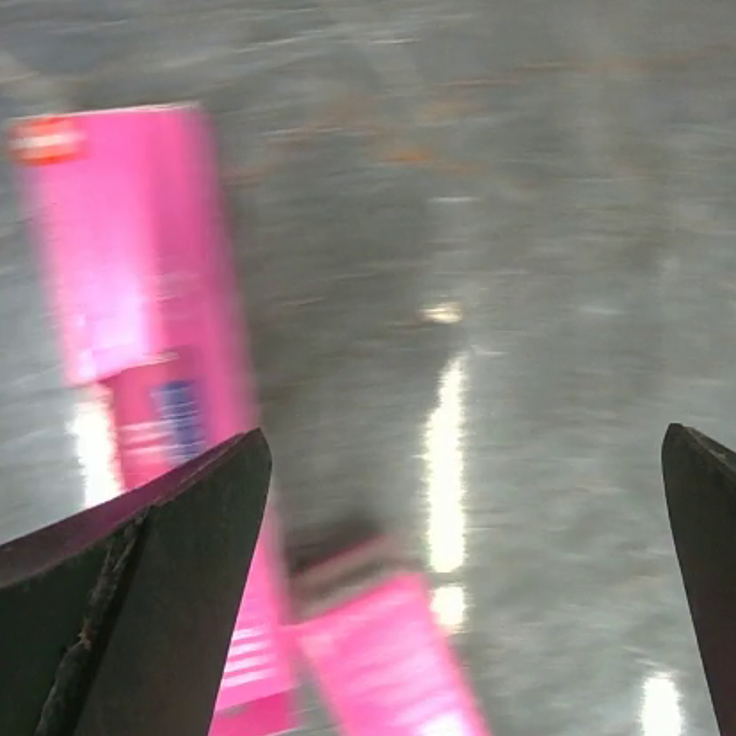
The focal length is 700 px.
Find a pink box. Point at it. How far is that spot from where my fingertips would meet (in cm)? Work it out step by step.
Where the fingertips would meet: pixel (464, 448), depth ≈ 14.9 cm
Pink box: pixel (374, 644), depth ≈ 20.1 cm
Forward = object depth - fingertip depth = 20.1 - 14.9 = 5.2 cm
Right of the fingertips ≈ -2.7 cm
Down from the fingertips ≈ 6.3 cm
Straight-line distance = √(forward² + right² + down²) = √(5.2² + (-2.7)² + 6.3²) = 8.6 cm
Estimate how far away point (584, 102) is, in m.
0.23
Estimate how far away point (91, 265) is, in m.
0.16
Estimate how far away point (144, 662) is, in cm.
9.3
